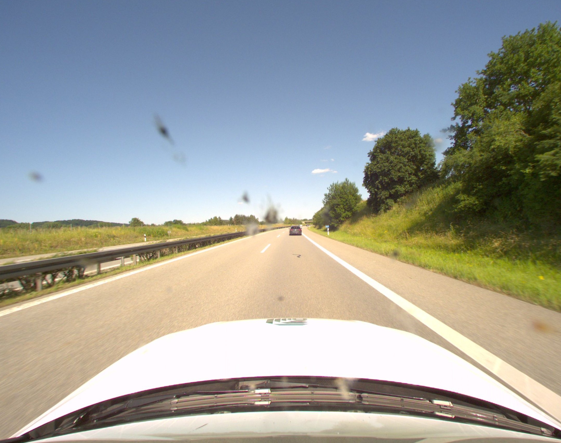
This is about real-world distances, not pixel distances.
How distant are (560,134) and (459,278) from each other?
641cm

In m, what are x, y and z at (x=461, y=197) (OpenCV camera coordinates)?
(9.22, -1.19, 12.66)

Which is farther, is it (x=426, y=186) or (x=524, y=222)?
(x=426, y=186)

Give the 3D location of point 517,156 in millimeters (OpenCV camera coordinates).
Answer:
(10818, -2913, 11345)

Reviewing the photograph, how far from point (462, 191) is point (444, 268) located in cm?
918

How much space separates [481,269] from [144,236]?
43406mm

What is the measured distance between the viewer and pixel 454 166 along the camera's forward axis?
44.0 feet

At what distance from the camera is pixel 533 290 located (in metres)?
4.98

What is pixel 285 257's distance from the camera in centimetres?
1162

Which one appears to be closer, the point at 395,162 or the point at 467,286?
the point at 467,286

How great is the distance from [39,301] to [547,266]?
13.4 meters

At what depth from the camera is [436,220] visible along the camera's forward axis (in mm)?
16567

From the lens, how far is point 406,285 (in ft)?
19.8

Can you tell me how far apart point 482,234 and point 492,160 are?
12.3 ft

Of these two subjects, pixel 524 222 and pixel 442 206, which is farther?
pixel 442 206

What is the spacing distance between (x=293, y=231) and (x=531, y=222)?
25481 mm

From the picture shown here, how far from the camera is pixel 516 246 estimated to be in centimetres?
934

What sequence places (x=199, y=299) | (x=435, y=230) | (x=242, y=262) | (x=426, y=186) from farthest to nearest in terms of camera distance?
(x=426, y=186) > (x=435, y=230) > (x=242, y=262) > (x=199, y=299)

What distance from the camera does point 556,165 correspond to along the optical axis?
26.1ft

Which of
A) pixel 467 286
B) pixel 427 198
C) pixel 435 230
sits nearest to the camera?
pixel 467 286

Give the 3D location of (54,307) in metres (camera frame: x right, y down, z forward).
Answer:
(-4.32, 1.63, 4.84)

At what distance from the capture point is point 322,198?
49.0 metres

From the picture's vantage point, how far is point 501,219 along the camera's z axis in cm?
1180
